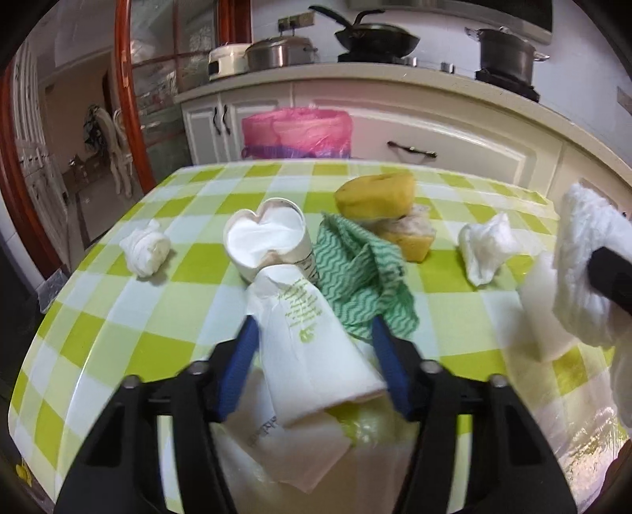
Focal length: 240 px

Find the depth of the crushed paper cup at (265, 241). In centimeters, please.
14.8 centimetres.

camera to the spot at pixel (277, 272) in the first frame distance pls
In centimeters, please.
13.0 centimetres.

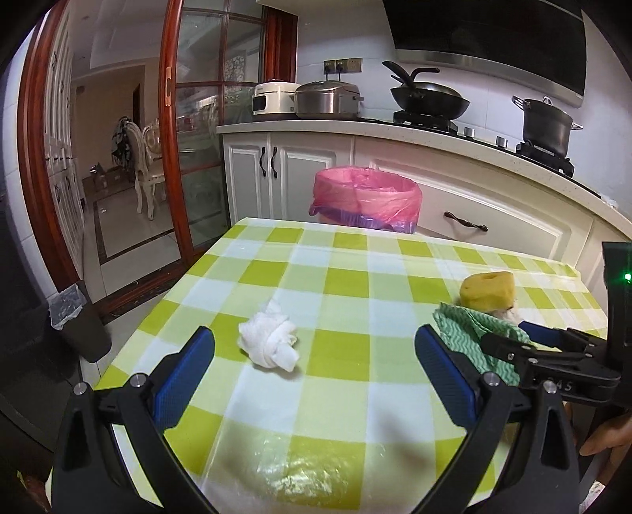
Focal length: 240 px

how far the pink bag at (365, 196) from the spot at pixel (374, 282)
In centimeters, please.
19.9 centimetres.

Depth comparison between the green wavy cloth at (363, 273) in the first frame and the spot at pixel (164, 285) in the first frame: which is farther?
The spot at pixel (164, 285) in the first frame.

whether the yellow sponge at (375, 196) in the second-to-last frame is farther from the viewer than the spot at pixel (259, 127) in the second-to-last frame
No.

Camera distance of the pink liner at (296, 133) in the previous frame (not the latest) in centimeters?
41.8 centimetres.

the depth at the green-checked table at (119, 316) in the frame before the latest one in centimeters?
16.8 centimetres.

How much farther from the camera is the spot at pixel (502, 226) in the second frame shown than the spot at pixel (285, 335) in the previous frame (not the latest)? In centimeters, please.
38.3 centimetres.

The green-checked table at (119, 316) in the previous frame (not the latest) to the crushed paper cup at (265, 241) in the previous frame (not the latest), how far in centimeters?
16.5 centimetres.

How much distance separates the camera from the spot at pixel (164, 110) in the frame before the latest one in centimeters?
101.1 centimetres.

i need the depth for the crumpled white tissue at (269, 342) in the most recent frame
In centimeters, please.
18.8 centimetres.

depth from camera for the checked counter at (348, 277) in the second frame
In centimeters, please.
32.5 centimetres.

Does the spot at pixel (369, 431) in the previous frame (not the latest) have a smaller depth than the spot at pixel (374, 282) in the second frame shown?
Yes.

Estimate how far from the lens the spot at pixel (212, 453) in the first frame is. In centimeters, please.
4.2 centimetres.

